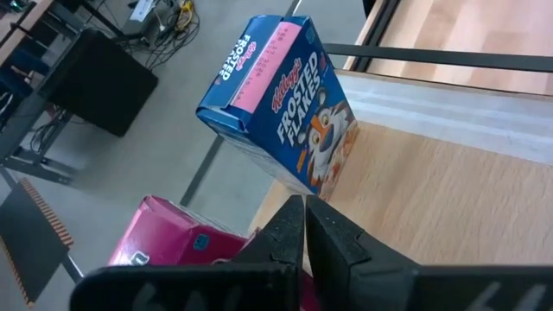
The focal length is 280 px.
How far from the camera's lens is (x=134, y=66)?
216.3 cm

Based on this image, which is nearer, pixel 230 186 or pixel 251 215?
pixel 251 215

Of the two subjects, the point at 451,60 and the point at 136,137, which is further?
the point at 136,137

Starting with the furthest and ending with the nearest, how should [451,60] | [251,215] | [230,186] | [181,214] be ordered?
[230,186] > [251,215] > [451,60] > [181,214]

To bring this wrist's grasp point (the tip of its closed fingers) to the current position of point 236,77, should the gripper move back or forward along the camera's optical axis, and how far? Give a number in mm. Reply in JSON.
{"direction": "forward", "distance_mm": 33}

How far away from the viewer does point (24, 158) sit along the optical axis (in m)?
2.370

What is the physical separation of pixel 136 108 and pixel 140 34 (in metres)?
0.863

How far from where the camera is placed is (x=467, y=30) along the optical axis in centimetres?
39.4

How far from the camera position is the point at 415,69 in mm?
398

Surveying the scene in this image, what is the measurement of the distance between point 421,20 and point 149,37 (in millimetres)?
2872

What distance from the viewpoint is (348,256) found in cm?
6.1

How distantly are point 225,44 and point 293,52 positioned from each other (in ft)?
7.355

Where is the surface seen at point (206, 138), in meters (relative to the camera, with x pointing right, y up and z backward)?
(-0.476, 0.128, -1.825)

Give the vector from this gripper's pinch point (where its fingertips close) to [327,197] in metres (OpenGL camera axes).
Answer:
(0.029, -0.012, -0.115)

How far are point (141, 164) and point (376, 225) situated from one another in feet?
6.941

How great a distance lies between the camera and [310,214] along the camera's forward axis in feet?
0.290

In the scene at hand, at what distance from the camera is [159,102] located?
7.399 feet

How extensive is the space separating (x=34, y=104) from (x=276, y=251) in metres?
2.756

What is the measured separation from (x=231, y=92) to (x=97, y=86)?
2.350m

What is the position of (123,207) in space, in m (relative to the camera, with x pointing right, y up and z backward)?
(-1.071, -0.342, -1.920)

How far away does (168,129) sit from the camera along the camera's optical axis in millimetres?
2052

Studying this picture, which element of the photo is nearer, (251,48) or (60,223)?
(251,48)

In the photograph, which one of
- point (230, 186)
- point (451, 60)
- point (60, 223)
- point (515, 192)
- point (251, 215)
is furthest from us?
point (60, 223)

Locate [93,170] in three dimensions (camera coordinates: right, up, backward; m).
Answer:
(-1.535, -0.103, -2.298)

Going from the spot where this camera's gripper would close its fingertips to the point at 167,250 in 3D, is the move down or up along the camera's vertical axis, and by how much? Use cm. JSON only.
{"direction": "down", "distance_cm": 2.0}

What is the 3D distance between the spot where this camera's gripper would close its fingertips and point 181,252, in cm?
5.7

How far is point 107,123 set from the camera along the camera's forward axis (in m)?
2.161
